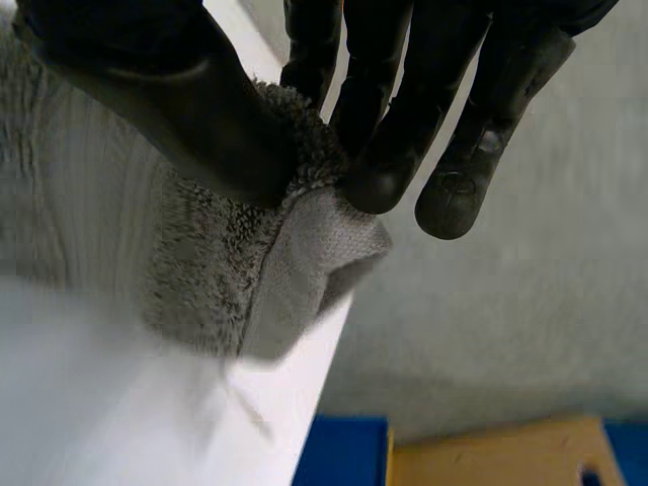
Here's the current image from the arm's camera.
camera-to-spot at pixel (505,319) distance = 75.3cm
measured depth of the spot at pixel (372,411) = 99.5cm
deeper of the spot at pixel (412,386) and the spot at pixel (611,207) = the spot at pixel (412,386)
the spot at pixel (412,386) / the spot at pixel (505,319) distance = 27.9cm
